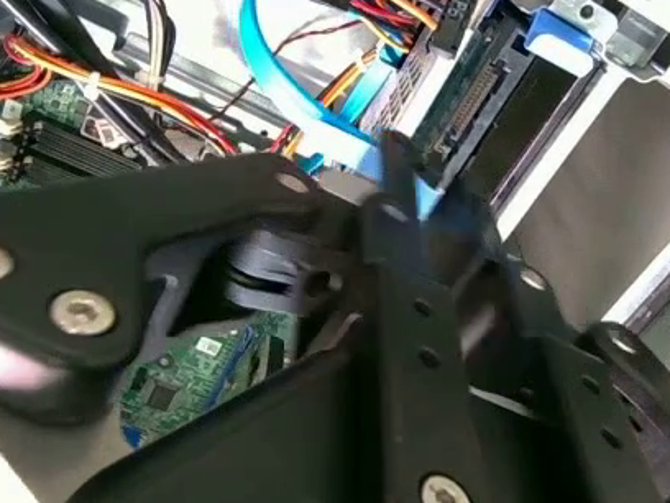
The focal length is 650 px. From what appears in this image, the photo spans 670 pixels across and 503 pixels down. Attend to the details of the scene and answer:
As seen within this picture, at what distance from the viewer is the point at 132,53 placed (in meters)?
0.315

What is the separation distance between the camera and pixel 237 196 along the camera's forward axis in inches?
4.01

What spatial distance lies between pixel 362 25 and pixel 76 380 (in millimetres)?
270

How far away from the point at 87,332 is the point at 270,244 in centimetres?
4.2

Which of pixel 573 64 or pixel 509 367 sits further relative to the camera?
pixel 573 64

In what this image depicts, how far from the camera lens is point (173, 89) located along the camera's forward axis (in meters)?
0.328

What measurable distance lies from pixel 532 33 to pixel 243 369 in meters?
0.265

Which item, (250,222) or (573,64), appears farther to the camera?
(573,64)

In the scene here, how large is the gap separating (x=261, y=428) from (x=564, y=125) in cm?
13.0

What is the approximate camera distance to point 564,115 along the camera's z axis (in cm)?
17.0

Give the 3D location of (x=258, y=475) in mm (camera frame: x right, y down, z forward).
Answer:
(-8, 23, 68)

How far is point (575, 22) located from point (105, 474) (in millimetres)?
140

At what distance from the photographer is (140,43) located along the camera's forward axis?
31.3 cm

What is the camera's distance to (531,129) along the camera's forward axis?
0.172m

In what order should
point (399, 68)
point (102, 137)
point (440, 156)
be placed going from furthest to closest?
point (102, 137) > point (399, 68) > point (440, 156)

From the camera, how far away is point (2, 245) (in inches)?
2.92

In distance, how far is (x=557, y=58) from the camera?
0.151 meters

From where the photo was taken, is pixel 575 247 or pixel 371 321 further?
pixel 575 247

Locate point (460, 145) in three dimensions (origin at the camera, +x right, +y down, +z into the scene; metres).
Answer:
(0.034, -0.029, 0.175)

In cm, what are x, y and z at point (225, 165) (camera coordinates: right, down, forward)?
(-1.8, -1.4, 10.8)

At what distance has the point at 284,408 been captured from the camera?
78 millimetres

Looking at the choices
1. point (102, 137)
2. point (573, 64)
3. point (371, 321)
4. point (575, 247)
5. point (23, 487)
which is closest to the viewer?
point (23, 487)
